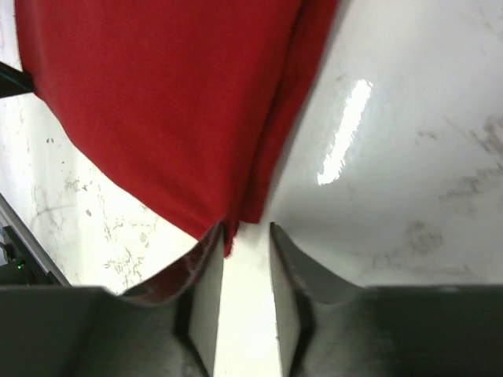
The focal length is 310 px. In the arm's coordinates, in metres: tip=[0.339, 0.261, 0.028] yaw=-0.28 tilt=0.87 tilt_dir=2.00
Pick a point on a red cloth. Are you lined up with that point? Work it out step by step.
Red cloth: pixel (178, 94)
Where the gripper would land if it went straight down: (260, 225)
Gap right in the image ≈ -0.036 m
Gap up in the image ≈ 0.064 m
Image right, in the arm's axes = (cos(yaw), sin(yaw)) = (cos(-0.28), sin(-0.28)) = (0.961, -0.276)
Image up, in the arm's axes = (-sin(yaw), cos(yaw)) = (0.276, 0.961)
Move = gap right · image right + gap up · image up = -0.036 · (0.961, -0.276) + 0.064 · (0.276, 0.961) = (-0.017, 0.071) m
Target = tip + move = (0.339, 0.261) + (-0.017, 0.071) = (0.322, 0.332) m
Distance to move = √((-0.017)² + 0.071²) = 0.073 m
Lined up (within 0.02 m)? 0.073 ≥ 0.02, so no
